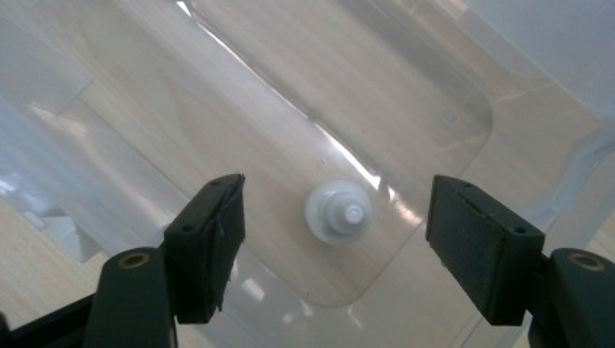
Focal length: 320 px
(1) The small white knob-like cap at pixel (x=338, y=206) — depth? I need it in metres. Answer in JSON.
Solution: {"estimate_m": 0.196}
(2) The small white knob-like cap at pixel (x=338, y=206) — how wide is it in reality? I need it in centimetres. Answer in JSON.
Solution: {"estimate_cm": 4.1}
